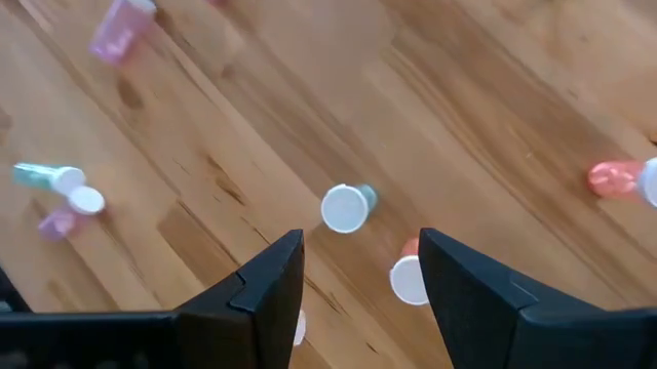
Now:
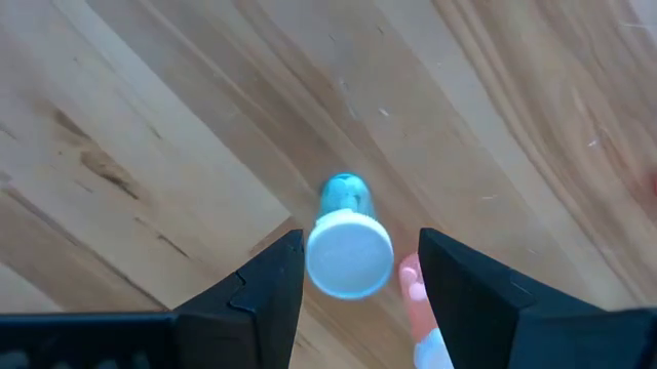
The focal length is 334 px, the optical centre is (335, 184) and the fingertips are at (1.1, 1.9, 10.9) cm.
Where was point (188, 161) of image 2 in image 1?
[272, 181]
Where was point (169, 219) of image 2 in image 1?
[259, 217]
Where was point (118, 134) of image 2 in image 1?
[236, 167]
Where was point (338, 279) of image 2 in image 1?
[339, 220]
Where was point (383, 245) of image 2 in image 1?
[360, 200]
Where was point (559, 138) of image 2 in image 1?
[504, 154]
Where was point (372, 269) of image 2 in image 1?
[358, 214]
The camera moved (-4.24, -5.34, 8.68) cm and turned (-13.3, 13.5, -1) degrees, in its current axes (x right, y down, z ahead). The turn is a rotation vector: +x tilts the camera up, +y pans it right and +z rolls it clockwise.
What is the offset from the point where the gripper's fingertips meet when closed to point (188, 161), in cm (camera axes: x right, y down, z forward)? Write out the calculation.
In image 1: (272, 181)
Lens distortion: small
With the camera's turn undone = (272, 181) rotated by (13.3, -13.5, 1) degrees = (182, 96)
Shift in y = 96 − 161 = -65 px
Pixels from centre = 96 − 184 = -88 px
Depth = (focal length × move down − pixels from centre × move ahead) ÷ shift = (334 × (-5.34) − (-88) × 8.68) ÷ (-65) = (-1783.56 − (-763.84)) ÷ (-65) = -1019.72 ÷ (-65) = 15.7 cm
Right of the camera = (x − centre x) × depth ÷ focal length = (188 − 335) × 15.7 ÷ 334 = -6.9 cm
Down from the camera = (y − centre y) × depth ÷ focal length = (161 − 184) × 15.7 ÷ 334 = -1.1 cm
Offset = (right, down, depth) − fingertips = (-6.9, -1.1, 15.7) − (1.1, 1.9, 10.9) = (-8.0, -3.0, 4.8) cm
Is that point where the fingertips would close? no
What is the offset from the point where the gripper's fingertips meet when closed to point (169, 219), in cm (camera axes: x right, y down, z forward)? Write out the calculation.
In image 1: (259, 217)
Lens distortion: small
With the camera's turn undone = (259, 217) rotated by (13.3, -13.5, 1) degrees = (169, 136)
Shift in y = 136 − 219 = -83 px
Pixels from centre = 136 − 184 = -48 px
Depth = (focal length × move down − pixels from centre × move ahead) ÷ shift = (334 × (-5.34) − (-48) × 8.68) ÷ (-83) = (-1783.56 − (-416.64)) ÷ (-83) = -1366.92 ÷ (-83) = 16.5 cm
Right of the camera = (x − centre x) × depth ÷ focal length = (169 − 335) × 16.5 ÷ 334 = -8.2 cm
Down from the camera = (y − centre y) × depth ÷ focal length = (219 − 184) × 16.5 ÷ 334 = 1.7 cm
Offset = (right, down, depth) − fingertips = (-8.2, 1.7, 16.5) − (1.1, 1.9, 10.9) = (-9.3, -0.2, 5.6) cm
Is that point where the fingertips would close? no
